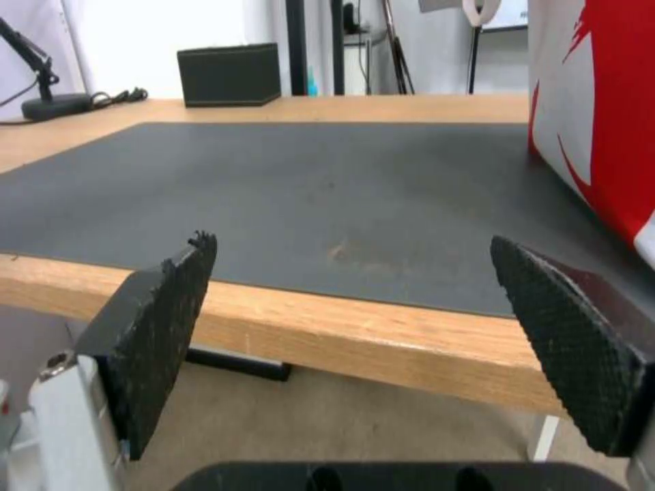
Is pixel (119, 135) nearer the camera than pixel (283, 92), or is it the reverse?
Pixel (119, 135).
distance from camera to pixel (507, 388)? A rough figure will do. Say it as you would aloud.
Eight inches.
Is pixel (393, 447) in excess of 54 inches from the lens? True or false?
False.
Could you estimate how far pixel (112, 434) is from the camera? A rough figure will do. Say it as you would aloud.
Three inches.
